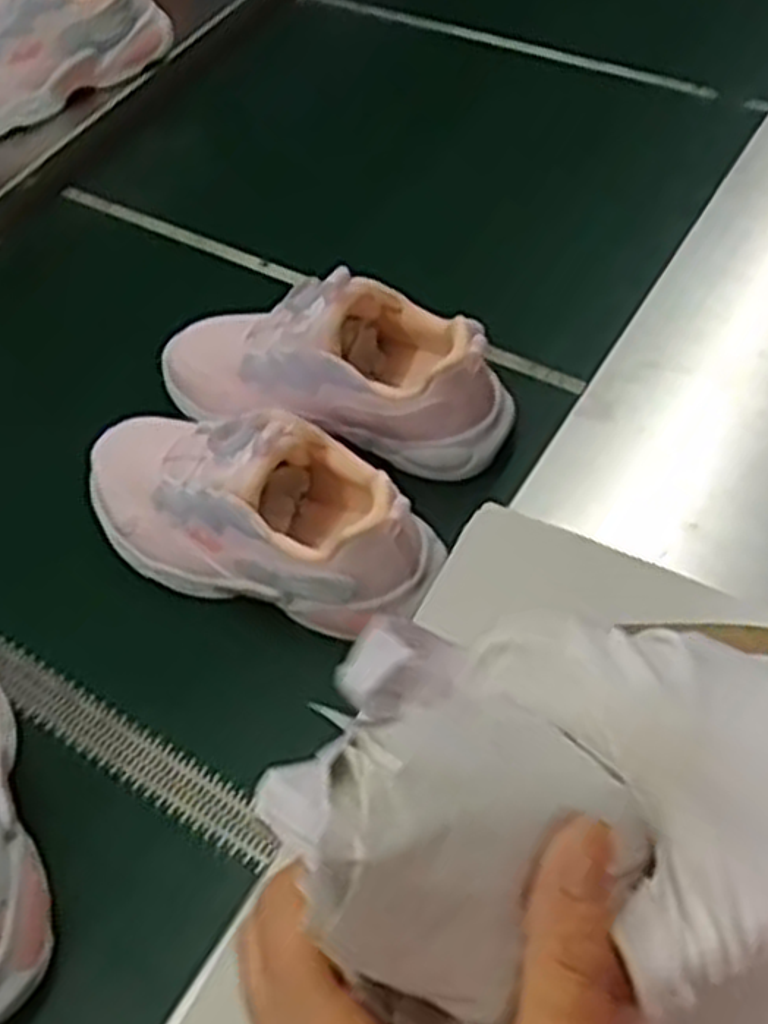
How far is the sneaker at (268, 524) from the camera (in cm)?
56.7
